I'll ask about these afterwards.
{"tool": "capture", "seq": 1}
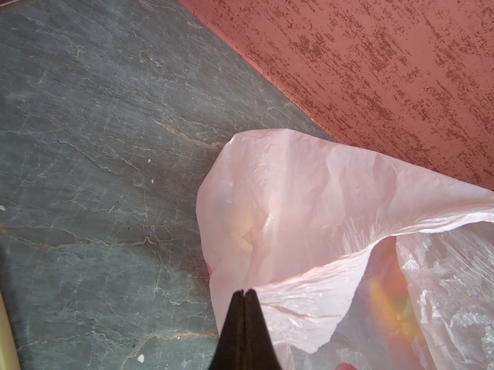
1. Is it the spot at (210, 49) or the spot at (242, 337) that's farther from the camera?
For the spot at (210, 49) versus the spot at (242, 337), the deeper object is the spot at (210, 49).
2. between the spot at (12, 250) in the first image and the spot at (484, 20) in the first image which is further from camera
Depth comparison of the spot at (12, 250) in the first image and the spot at (484, 20) in the first image: the farther is the spot at (484, 20) in the first image.
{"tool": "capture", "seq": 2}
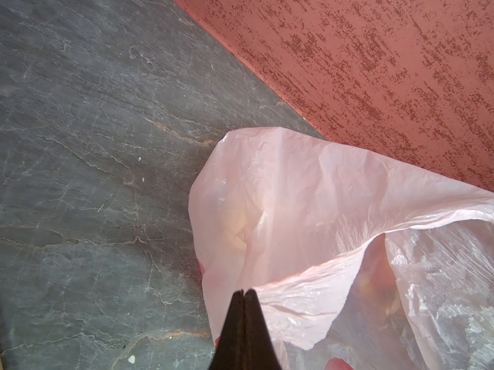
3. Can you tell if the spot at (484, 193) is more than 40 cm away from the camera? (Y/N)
N
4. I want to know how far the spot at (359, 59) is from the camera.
From the lens, the spot at (359, 59) is about 47.8 cm away.
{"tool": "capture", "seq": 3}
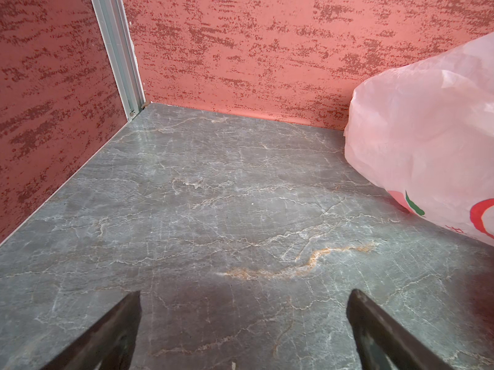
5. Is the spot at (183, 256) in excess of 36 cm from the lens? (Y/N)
N
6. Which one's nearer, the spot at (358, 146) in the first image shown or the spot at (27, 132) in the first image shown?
For the spot at (358, 146) in the first image shown versus the spot at (27, 132) in the first image shown, closer to the camera is the spot at (27, 132) in the first image shown.
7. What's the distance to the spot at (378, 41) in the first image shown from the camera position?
In camera coordinates, the spot at (378, 41) in the first image shown has a depth of 44.2 cm.
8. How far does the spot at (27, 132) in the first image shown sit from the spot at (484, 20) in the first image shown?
The direct distance between the spot at (484, 20) in the first image shown and the spot at (27, 132) in the first image shown works out to 72.4 cm.
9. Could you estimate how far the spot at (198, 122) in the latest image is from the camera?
The distance between the camera and the spot at (198, 122) in the latest image comes out to 38.4 cm.
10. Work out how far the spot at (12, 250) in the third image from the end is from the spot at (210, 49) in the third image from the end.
The Euclidean distance from the spot at (12, 250) in the third image from the end to the spot at (210, 49) in the third image from the end measures 45.3 cm.
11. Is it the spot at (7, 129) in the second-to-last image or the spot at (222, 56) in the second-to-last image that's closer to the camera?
Weighing the spot at (7, 129) in the second-to-last image against the spot at (222, 56) in the second-to-last image for camera distance, the nearer is the spot at (7, 129) in the second-to-last image.
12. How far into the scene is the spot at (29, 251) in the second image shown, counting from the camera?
The range from the camera to the spot at (29, 251) in the second image shown is 19.0 cm.
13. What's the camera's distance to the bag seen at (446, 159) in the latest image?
Looking through the camera, the bag seen at (446, 159) in the latest image is about 19.8 cm away.
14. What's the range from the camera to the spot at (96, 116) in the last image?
The scene depth at the spot at (96, 116) in the last image is 36.6 cm.
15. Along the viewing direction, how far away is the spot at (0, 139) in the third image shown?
The estimated depth of the spot at (0, 139) in the third image shown from the camera is 23.0 cm.
